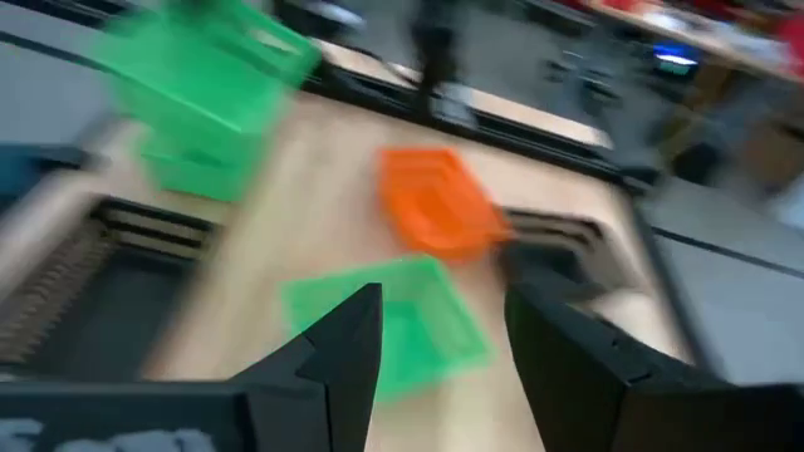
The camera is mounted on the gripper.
On which side, left or right, of the fingers is the orange basket at pixel (x=447, y=221)? right
From the fingertips, how far forward (along the gripper axis) is the green basket at pixel (x=434, y=339) in cm? 24.0
The green basket at pixel (x=434, y=339) relative to the end effector axis, up/down, as seen from the wrist camera in cm? down: 18.6
